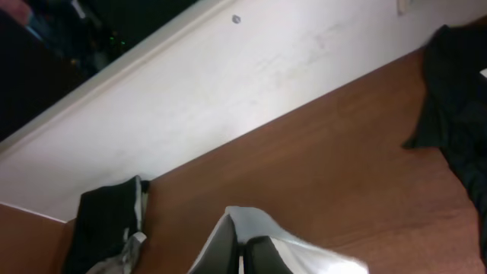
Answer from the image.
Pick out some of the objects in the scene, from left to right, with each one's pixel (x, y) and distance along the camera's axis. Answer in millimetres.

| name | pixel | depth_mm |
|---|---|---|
| black cloth | [106, 216] | 811 |
| black cloth | [453, 119] | 511 |

